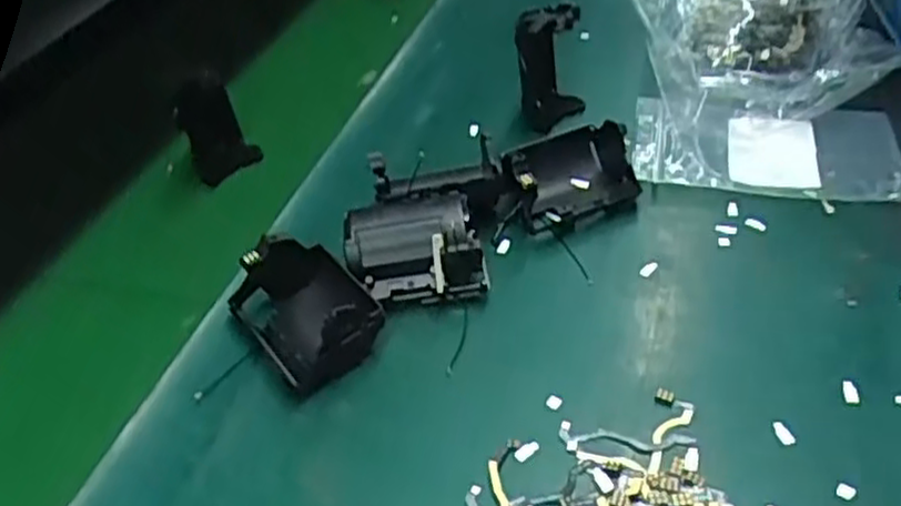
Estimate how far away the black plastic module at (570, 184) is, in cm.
46.5
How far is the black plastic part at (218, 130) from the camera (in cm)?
53.1
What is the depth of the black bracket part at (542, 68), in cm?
52.9
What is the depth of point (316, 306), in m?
0.38
